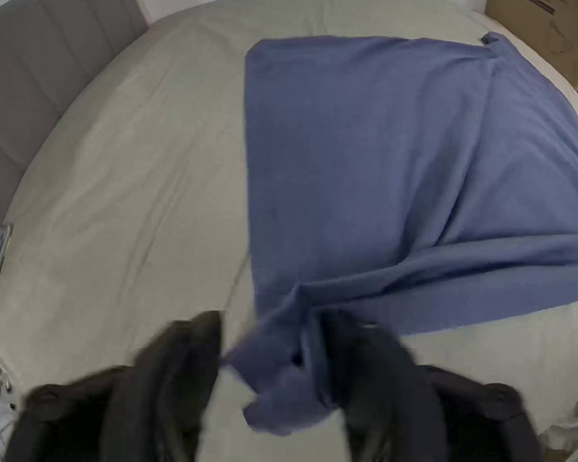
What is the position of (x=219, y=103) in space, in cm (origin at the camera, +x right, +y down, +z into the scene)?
(-6.8, -12.7, 20.7)

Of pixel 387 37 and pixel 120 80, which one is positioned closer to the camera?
pixel 387 37

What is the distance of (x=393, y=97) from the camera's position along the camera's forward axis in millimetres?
182

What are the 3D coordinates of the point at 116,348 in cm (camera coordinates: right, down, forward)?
(-11.2, 8.1, 11.6)

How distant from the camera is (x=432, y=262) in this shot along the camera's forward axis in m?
0.11

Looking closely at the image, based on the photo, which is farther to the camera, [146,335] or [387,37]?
[387,37]

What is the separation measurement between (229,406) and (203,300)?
0.205ft

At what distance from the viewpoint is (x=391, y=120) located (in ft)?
0.56

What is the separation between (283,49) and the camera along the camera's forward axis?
240mm

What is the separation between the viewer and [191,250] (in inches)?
5.61

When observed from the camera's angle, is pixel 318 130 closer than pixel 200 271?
No

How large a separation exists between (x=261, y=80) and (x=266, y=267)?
19.6 cm

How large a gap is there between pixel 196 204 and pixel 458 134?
0.714 feet

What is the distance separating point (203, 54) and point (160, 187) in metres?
0.26

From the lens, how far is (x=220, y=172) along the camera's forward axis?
0.548ft

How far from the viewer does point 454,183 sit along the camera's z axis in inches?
5.39

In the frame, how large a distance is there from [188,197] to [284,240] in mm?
79

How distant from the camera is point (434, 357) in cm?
10.3

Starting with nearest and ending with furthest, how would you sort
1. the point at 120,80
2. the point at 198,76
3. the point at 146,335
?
the point at 146,335
the point at 198,76
the point at 120,80

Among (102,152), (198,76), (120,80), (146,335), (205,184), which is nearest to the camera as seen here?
(146,335)

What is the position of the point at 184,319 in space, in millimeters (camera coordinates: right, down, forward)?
(-60, 53, 124)

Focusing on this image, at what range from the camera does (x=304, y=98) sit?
7.52 inches

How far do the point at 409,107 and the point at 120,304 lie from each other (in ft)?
0.91
